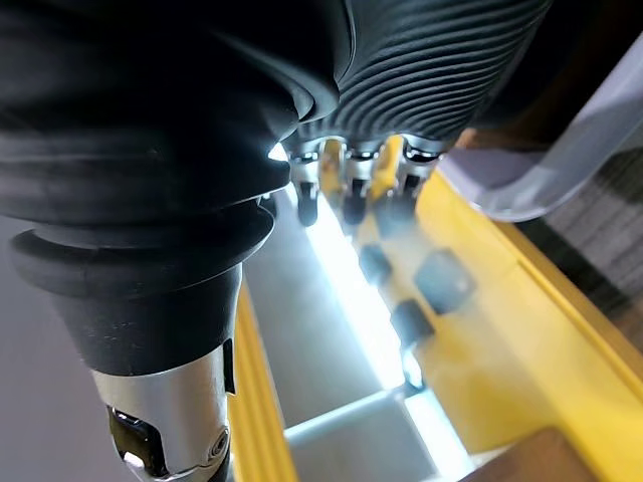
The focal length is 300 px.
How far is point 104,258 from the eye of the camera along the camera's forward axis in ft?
0.20

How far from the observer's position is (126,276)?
6.1 cm

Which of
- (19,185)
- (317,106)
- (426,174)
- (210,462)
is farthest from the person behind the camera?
(426,174)

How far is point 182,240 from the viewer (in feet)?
0.20

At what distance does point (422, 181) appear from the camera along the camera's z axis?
0.16 meters

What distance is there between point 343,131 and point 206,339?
0.08 meters

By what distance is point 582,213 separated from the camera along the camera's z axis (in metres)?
0.60

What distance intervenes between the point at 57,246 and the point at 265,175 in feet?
0.14

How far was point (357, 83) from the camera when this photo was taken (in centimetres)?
8.1

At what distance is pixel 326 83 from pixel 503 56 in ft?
0.15

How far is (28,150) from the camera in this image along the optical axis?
4.7 centimetres

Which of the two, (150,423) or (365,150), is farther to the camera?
(365,150)

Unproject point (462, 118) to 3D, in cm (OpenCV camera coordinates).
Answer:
(4.8, -4.4, 9.8)

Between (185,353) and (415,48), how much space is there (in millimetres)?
94

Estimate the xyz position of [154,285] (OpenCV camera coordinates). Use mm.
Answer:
(-33, 6, 63)

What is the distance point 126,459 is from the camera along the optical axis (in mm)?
90

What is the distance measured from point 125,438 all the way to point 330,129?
0.370 ft

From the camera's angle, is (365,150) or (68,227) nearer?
(68,227)

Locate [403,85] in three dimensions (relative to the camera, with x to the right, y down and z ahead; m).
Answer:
(0.024, -0.046, 0.082)

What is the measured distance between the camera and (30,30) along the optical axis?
0.04 m

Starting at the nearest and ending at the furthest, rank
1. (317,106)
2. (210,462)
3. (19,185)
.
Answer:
(19,185) → (317,106) → (210,462)
